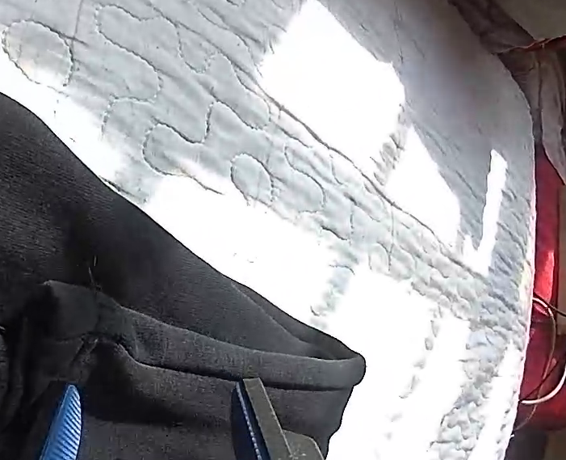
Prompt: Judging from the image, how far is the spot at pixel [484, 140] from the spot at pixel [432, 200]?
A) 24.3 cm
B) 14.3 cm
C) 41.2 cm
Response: B

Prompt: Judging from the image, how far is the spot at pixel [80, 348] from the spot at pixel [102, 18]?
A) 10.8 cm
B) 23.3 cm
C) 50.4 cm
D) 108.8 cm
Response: A

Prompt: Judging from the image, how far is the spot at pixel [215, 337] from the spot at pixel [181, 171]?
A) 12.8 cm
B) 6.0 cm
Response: B

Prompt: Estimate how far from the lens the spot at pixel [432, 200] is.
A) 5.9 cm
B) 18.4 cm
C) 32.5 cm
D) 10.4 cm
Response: C

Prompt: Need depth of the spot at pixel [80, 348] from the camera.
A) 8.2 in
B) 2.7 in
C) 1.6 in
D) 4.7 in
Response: D

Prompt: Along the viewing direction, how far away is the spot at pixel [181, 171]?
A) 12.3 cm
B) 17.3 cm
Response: B

